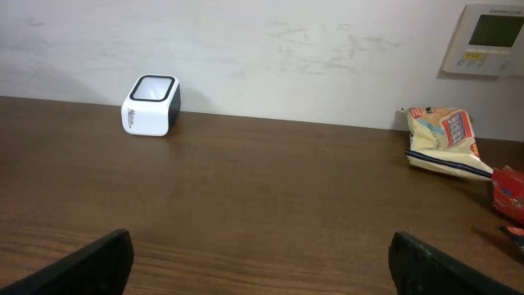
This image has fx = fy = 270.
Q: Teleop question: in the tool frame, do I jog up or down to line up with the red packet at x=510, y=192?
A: Down.
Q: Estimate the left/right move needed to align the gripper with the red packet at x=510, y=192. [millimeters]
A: Right by 331 mm.
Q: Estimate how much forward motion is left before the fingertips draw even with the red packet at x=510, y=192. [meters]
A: 0.223 m.
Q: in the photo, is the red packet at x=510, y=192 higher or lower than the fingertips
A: Higher.
